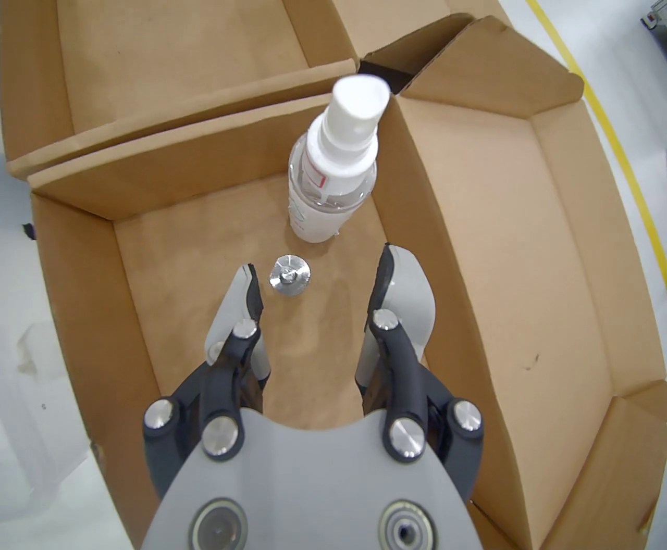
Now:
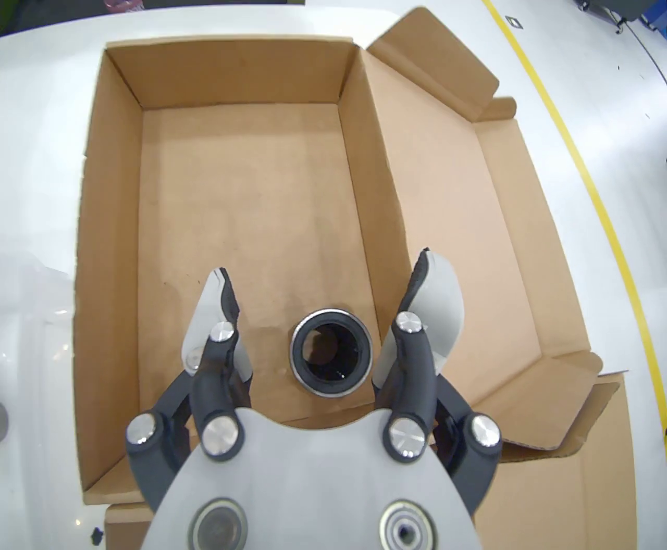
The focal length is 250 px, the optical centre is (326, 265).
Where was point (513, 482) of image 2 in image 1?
[461, 142]
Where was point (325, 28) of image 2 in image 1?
out of view
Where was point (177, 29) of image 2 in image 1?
out of view
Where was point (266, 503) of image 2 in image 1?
on the gripper
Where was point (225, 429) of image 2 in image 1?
on the gripper
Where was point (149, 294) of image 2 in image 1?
[75, 75]
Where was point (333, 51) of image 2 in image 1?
out of view
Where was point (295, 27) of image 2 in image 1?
out of view
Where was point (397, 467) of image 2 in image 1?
on the gripper
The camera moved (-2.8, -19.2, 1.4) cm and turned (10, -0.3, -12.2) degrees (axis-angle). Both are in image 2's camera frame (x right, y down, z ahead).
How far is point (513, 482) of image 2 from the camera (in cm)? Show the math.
In image 1: (461, 142)
Lens distortion: too large to triangulate
Depth ≈ 16.5 cm
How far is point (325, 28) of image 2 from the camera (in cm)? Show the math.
In image 1: out of view, so can't triangulate
Depth ≈ 30.7 cm
